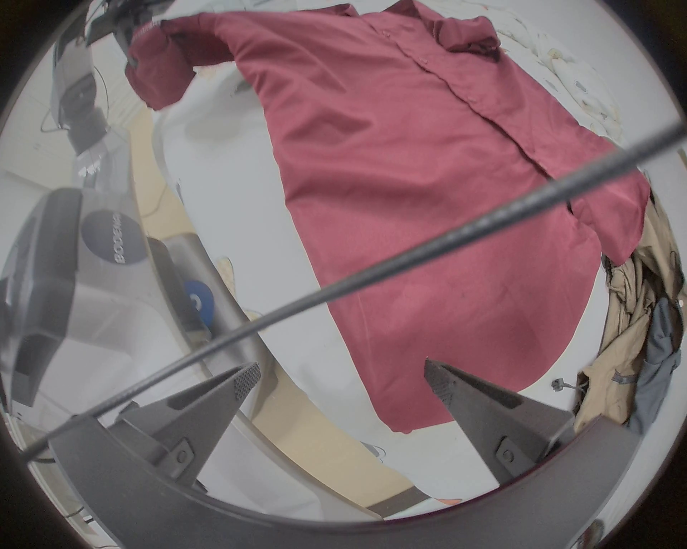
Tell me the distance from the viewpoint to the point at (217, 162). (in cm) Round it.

The point at (217, 162) sits about 14 centimeters away.

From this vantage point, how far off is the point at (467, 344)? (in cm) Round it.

Around 10 centimeters.

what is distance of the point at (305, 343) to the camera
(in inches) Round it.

That's 5 inches.

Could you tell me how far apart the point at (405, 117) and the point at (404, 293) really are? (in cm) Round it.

About 13 centimeters apart.

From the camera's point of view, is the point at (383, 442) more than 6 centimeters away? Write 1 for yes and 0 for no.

1

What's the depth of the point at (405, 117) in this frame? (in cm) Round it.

I'd say 11 centimeters.

